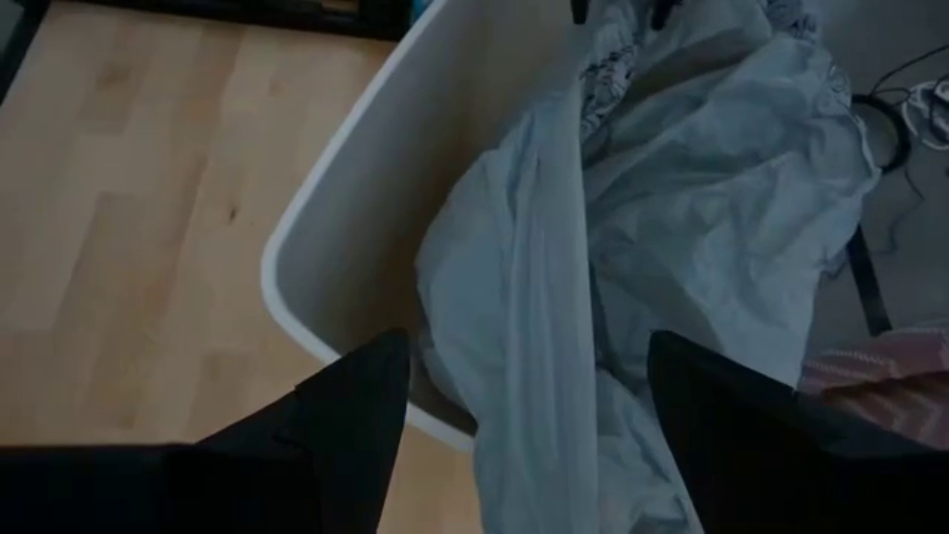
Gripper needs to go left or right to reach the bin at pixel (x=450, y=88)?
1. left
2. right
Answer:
1.
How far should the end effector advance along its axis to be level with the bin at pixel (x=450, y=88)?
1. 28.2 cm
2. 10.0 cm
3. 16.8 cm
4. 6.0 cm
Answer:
3.
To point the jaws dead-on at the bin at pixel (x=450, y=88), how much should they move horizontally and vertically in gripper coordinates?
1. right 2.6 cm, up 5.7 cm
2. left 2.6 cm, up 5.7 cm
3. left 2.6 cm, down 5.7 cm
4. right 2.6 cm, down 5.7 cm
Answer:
2.
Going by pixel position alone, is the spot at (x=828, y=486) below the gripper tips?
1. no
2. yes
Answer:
2.
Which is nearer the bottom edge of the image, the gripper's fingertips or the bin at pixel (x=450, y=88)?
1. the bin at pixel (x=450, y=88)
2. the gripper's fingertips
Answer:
2.
